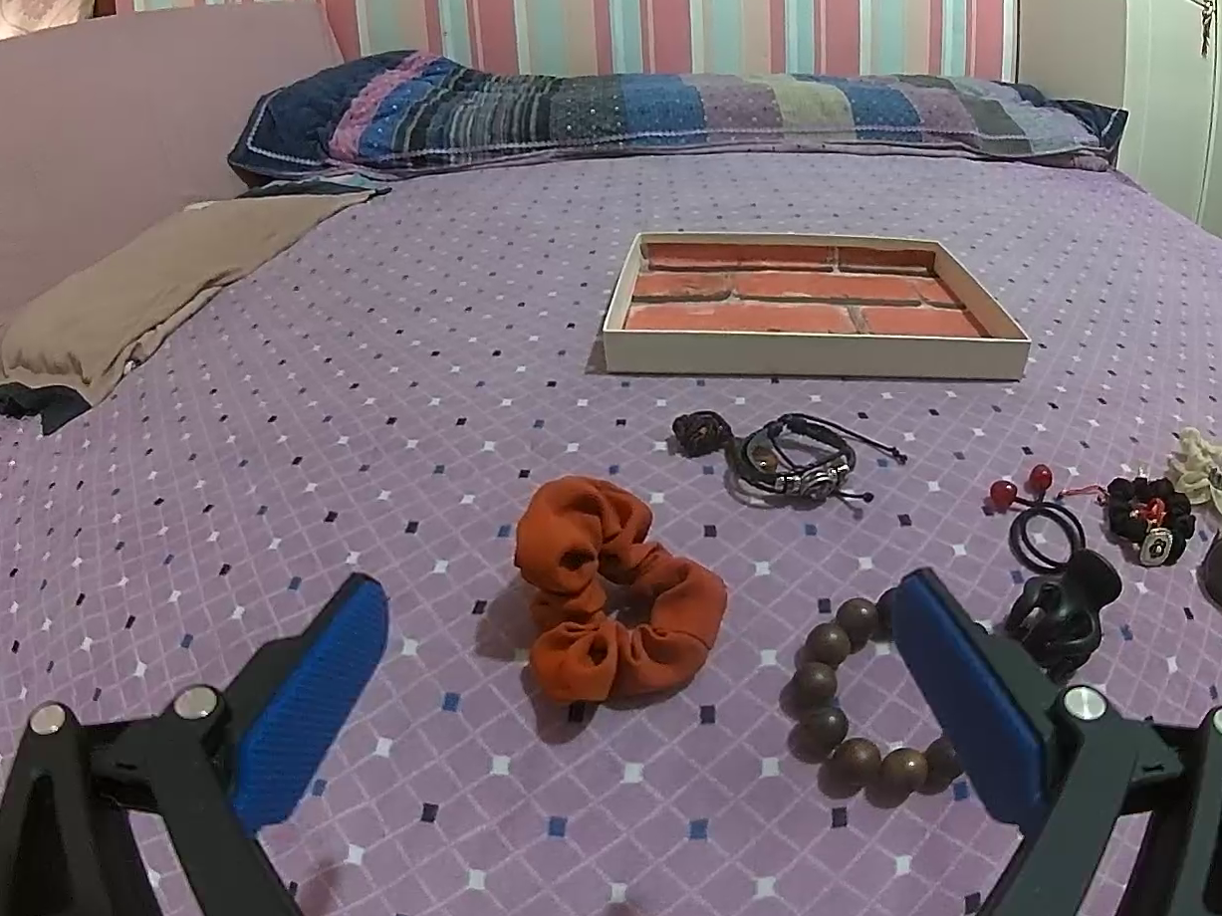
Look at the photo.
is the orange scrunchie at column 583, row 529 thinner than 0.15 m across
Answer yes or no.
Yes
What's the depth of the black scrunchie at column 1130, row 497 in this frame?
0.269 m
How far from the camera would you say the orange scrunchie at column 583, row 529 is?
0.241 m
